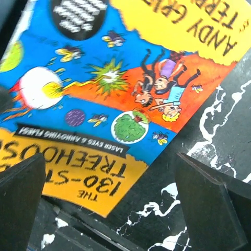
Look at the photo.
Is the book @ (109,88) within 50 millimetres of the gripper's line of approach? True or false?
true
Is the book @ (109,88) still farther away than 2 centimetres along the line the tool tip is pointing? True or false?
true
